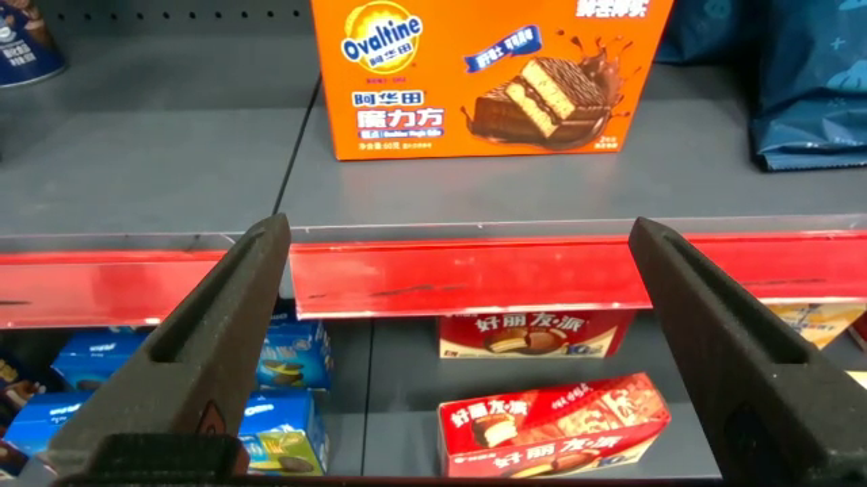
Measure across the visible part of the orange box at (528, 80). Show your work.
Physical size ≈ 16.8 cm
Edge pixels: (323, 80), (645, 80)
Apparent size = 645 - 323 = 322 px
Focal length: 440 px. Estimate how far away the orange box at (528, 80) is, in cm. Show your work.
Distance = focal length * physical size / apparent size = 440 * 16.8 / 322 = 23.0 cm
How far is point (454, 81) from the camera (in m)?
0.23
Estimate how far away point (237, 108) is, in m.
0.31
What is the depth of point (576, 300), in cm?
22.5
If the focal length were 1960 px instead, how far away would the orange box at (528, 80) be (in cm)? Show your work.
Distance = focal length * physical size / apparent size = 1960 * 16.8 / 322 = 102.3 cm
